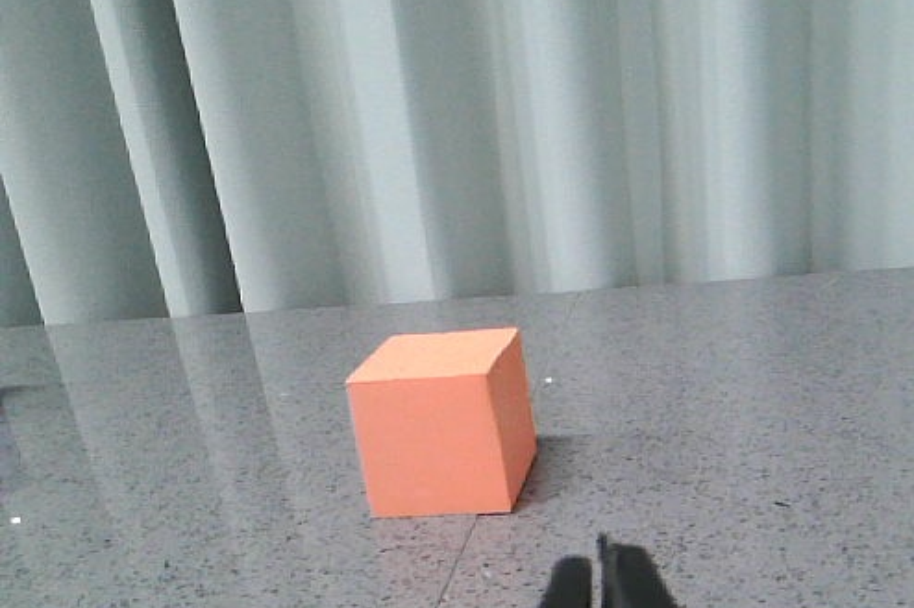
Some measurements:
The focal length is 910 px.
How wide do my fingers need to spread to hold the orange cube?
around 0.081 m

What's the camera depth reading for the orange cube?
around 0.361 m

